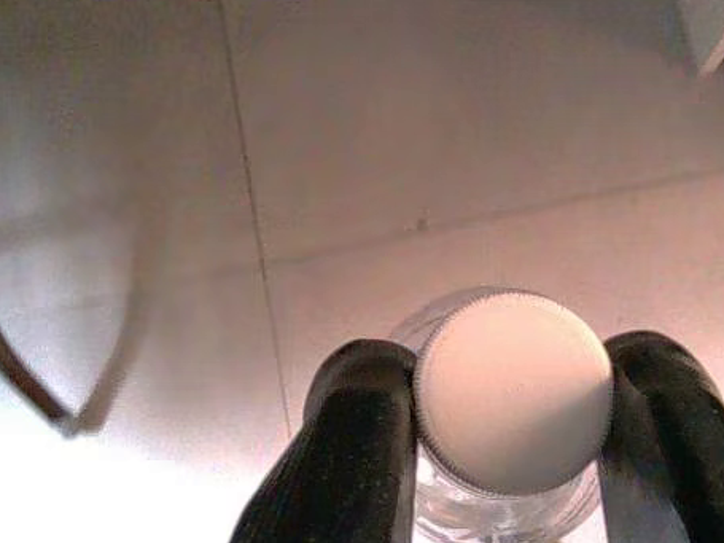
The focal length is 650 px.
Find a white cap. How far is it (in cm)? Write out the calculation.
Pixel: (513, 371)
Edges: (513, 292), (513, 494)
Apparent size = 494 - 292 = 202 px
Real size ≈ 2.7 cm
Depth = focal length · real size / apparent size = 650 · 2.7 / 202 = 8.7 cm
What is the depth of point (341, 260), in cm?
68.0
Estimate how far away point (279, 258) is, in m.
0.682
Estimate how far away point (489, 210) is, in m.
0.683
